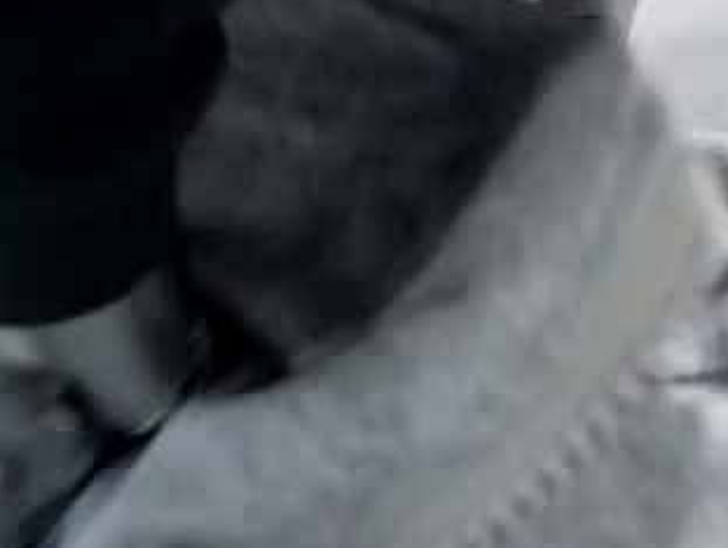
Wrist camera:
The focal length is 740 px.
Seen from the camera, point (x=600, y=176) lies at a depth of 4.1 in.
In camera coordinates, point (x=186, y=338) has a depth of 4.0 in.
The z-distance from the camera to point (x=204, y=221) is 4.3 in.
Point (x=204, y=221) and point (x=565, y=331) are 2.1 in apart.
Relative to the camera, point (x=565, y=331) sits at a depth of 4.0 in.
The camera is separated from point (x=495, y=350) by 3.8 in.
